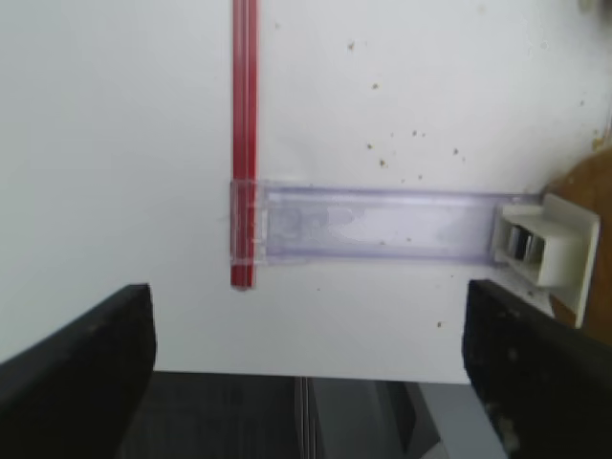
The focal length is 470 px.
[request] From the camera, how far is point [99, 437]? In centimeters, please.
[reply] ~9.2 centimeters
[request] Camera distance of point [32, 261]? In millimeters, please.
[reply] ~223 millimeters
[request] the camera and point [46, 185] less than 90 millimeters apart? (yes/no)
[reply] no
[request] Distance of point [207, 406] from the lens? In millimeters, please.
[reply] ~1054 millimeters
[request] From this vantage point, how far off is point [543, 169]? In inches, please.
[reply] ~8.4 inches
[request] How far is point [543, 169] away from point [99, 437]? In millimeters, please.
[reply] ~201 millimeters
